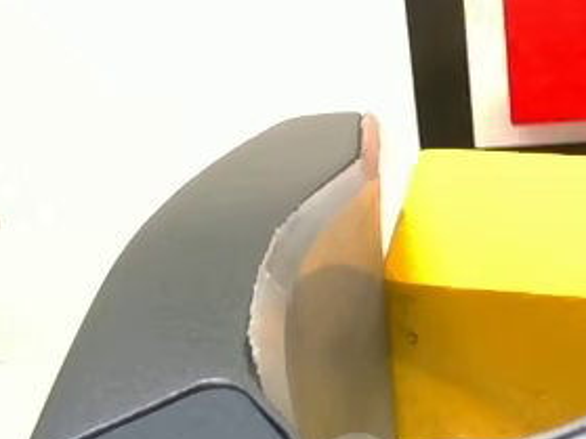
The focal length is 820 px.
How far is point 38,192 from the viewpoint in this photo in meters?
0.309

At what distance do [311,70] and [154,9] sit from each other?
54 mm

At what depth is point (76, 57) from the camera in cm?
28.1

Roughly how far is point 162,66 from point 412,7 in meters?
0.085

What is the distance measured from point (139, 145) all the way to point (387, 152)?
86 mm

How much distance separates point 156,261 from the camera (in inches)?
3.65

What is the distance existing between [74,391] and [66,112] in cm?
22.5

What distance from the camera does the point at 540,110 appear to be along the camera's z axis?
0.696 ft

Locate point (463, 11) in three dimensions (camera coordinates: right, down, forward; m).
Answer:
(0.052, -0.064, 0.246)

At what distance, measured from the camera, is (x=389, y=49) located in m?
0.256

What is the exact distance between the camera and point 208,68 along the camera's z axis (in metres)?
0.272

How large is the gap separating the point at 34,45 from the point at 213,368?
230 mm

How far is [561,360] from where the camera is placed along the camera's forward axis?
4.49 inches

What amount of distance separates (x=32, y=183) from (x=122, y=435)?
0.248 m

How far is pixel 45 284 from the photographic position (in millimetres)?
328

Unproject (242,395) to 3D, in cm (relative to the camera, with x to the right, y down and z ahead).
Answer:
(-0.4, 1.6, 7.5)

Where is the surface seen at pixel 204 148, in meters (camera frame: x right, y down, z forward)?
(-0.030, -0.025, 0.286)

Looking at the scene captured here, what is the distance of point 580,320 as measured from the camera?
10.9 cm
